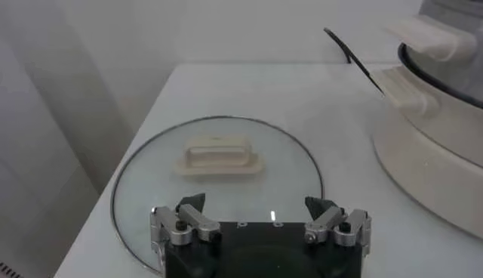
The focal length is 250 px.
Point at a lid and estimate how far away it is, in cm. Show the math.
Location: (260, 195)
Endpoints: (111, 217), (308, 151)
Apparent size = sqrt((308 - 111)**2 + (217 - 151)**2) = 208 px
True size ~ 28.5 cm
Distance = focal length * true size / apparent size = 250 * 28.5 / 208 = 34.3 cm
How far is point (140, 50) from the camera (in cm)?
62.0
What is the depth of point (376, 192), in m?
0.334
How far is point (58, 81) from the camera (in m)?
0.668
